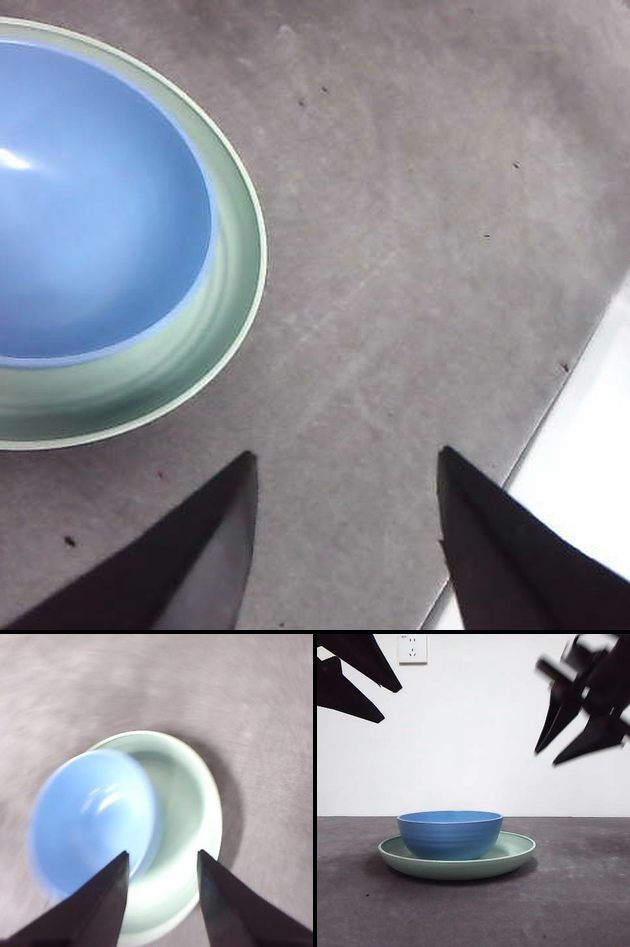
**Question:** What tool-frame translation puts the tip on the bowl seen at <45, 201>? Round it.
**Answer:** left: 14 cm, up: 3 cm, forward: 17 cm

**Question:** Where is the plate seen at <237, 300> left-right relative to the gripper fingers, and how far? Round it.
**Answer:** left: 5 cm

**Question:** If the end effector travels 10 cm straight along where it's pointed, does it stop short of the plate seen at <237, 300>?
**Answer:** yep

